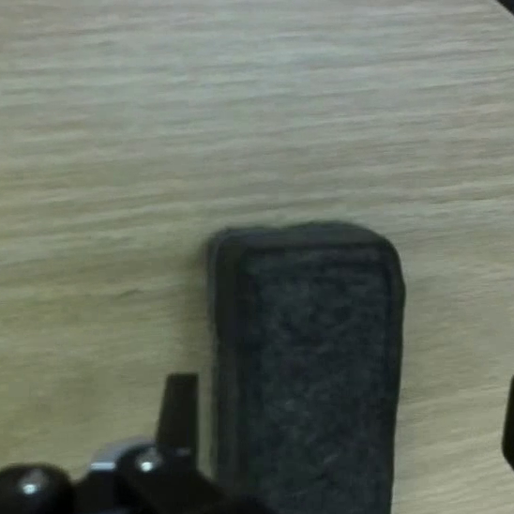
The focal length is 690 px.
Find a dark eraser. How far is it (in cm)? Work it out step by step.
Position in the image: (308, 288)
Endpoints: (213, 389), (398, 389)
Size in pixels = 398 − 213 = 185 px
Actual size ≈ 5.2 cm
Distance from the camera = focal length × actual size ÷ size in pixels = 690 × 5.2 ÷ 185 = 19.4 cm
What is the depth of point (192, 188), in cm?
19.3
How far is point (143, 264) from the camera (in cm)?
19.5
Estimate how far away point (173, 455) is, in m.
0.123
